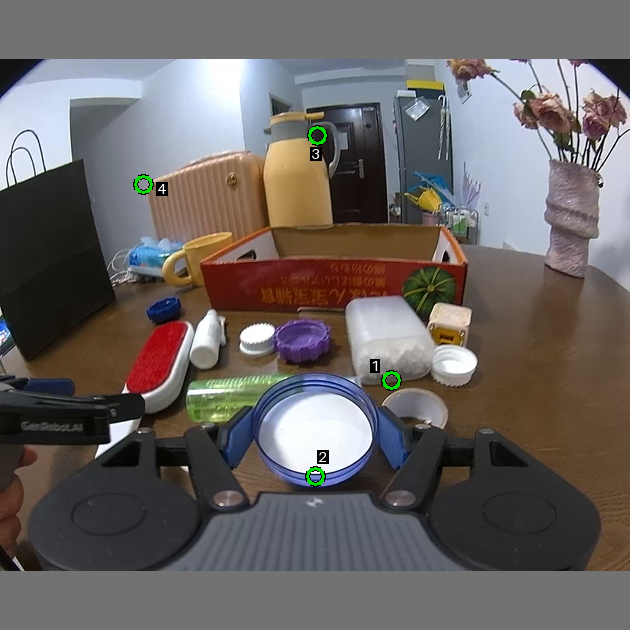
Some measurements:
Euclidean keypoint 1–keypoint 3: 490.6 centimeters.
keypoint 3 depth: 382.9 centimeters.
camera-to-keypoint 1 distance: 23.4 centimeters.
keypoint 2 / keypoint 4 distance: 383.0 centimeters.
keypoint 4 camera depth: 267.8 centimeters.
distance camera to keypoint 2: 11.6 centimeters.
